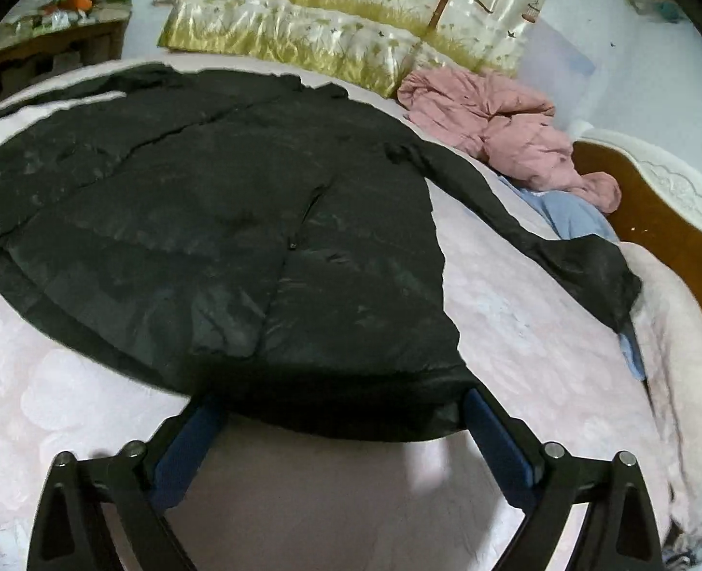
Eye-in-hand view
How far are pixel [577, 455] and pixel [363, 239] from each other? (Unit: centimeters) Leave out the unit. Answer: 22.9
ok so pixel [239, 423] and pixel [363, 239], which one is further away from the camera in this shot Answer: pixel [363, 239]
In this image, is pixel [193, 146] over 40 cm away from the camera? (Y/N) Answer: N
